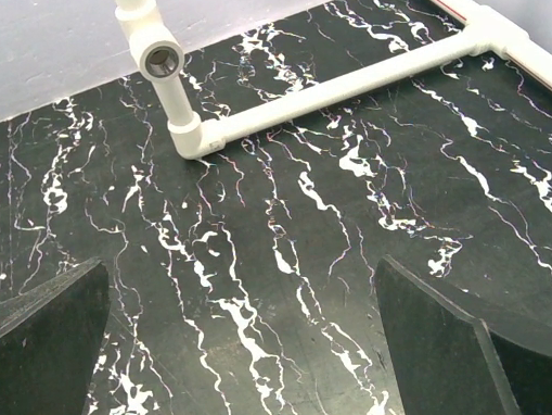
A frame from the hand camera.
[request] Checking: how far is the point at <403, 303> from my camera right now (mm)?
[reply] About 125 millimeters from the camera.
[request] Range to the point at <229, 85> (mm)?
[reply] 578 millimeters or so.
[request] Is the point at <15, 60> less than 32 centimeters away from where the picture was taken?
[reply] no
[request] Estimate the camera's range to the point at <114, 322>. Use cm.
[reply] 39.8 centimeters or so.
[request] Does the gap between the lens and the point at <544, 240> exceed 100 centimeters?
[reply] no
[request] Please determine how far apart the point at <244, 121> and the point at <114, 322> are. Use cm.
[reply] Just about 24.0 centimeters.
